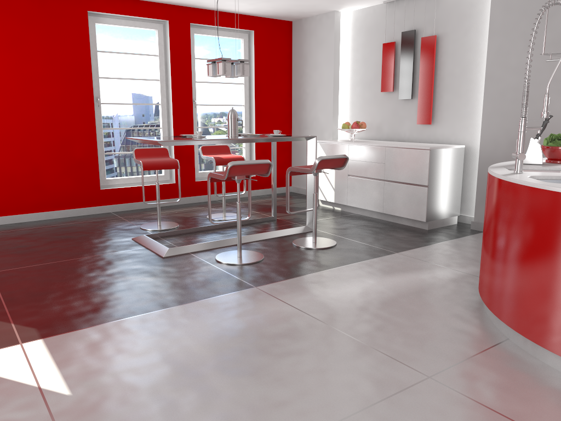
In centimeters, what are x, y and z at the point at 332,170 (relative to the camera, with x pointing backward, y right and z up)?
(-627, 67, 52)

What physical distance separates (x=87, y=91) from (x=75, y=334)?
3903mm

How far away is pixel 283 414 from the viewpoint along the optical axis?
6.55 feet

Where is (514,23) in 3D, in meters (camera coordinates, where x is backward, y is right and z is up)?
(-4.64, 2.23, 1.79)

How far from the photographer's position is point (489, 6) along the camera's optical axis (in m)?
5.03

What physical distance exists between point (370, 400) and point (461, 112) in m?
4.19

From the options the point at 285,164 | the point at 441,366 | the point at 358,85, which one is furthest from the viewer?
the point at 285,164

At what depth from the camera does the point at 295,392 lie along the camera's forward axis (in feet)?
7.06

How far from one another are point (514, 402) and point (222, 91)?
5.81m

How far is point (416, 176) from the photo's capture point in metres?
5.20

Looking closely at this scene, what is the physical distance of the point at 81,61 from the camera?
5705 mm

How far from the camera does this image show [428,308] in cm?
309

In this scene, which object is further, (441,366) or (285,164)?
(285,164)

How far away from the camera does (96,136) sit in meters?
5.93

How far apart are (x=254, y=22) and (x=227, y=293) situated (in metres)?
4.86

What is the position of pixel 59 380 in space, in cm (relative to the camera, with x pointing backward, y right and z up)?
(-225, -102, -79)

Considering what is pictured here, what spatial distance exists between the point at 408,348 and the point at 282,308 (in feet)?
2.81

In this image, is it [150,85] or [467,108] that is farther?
[150,85]

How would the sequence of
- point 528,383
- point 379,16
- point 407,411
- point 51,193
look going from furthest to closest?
point 379,16, point 51,193, point 528,383, point 407,411

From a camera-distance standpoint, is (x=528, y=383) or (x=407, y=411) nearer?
(x=407, y=411)

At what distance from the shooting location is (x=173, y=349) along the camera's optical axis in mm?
2549

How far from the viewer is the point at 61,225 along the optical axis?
5423mm

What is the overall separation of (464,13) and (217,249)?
3672 mm
